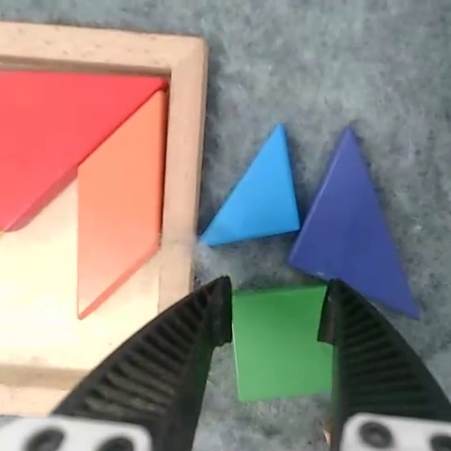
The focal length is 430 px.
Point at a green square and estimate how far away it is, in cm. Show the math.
Location: (281, 343)
Endpoints: (277, 288), (286, 396)
Span in pixels = √((286 − 277)² + (396 − 288)²) = 108 px
Real span ≈ 3.5 cm
Distance from the camera = focal length × real span ÷ span in pixels = 430 × 3.5 ÷ 108 = 13.9 cm
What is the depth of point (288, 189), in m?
0.133
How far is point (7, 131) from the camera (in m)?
0.131
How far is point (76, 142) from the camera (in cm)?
13.0
